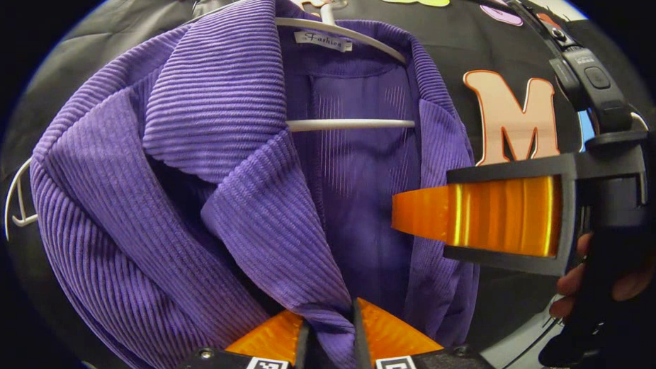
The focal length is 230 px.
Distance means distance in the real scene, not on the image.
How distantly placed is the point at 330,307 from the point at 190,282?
7.0 centimetres

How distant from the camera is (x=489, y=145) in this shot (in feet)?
1.30

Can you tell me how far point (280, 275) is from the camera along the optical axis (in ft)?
0.28

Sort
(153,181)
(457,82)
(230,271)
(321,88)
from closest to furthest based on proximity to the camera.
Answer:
1. (153,181)
2. (230,271)
3. (321,88)
4. (457,82)

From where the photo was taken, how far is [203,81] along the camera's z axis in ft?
0.25

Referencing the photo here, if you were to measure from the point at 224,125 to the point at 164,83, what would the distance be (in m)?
0.04

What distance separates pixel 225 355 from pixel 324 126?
140 millimetres

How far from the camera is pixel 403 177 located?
17.5 centimetres

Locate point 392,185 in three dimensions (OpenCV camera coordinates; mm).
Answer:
(51, 1, 174)

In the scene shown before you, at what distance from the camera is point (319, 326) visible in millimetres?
95

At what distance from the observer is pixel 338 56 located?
15.2 centimetres

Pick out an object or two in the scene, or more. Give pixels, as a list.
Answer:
- purple jacket (192, 187)
- hanger (348, 125)

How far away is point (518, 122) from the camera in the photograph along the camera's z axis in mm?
365

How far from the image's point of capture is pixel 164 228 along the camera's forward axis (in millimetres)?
73

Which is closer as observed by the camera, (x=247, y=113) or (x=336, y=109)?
(x=247, y=113)

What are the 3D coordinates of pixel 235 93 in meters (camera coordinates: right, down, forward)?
(-0.036, -0.041, 0.077)

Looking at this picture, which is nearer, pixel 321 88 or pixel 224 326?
pixel 224 326

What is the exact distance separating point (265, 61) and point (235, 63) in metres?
0.01
